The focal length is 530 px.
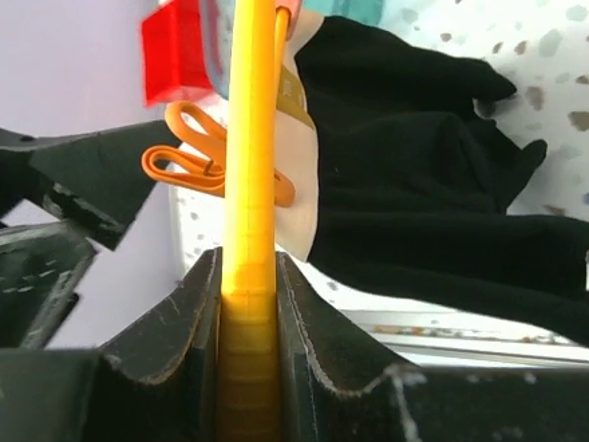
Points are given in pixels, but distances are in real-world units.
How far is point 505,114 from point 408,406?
44.7 cm

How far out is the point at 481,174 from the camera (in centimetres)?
39.3

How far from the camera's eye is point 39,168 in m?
0.23

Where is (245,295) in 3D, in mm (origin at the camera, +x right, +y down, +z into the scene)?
(-10, 15, 108)

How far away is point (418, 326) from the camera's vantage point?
521 millimetres

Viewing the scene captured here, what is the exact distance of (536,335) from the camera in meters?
0.43

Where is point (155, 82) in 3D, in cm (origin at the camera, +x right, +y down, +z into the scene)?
(-21.6, -21.5, 79.7)

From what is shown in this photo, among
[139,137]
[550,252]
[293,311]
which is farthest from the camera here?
[550,252]

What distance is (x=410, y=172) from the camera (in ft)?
1.23

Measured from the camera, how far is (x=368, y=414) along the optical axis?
0.04m

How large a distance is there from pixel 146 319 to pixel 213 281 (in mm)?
24

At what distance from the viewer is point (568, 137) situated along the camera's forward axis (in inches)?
15.86

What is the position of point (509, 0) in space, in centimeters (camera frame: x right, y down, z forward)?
(17.3, -17.8, 42.9)

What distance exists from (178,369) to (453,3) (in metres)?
0.48

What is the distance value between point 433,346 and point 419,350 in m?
0.02

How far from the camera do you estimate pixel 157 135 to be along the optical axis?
21.6 centimetres

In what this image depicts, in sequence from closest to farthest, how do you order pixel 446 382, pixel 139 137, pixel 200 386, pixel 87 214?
pixel 446 382 → pixel 200 386 → pixel 139 137 → pixel 87 214

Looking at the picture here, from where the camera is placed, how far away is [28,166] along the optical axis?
23.1 centimetres

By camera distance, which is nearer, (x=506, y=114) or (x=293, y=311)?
(x=293, y=311)

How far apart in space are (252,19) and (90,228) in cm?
15.4

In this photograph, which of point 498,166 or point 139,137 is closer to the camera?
point 139,137

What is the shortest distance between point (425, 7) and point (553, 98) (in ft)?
0.50

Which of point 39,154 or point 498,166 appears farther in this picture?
point 498,166
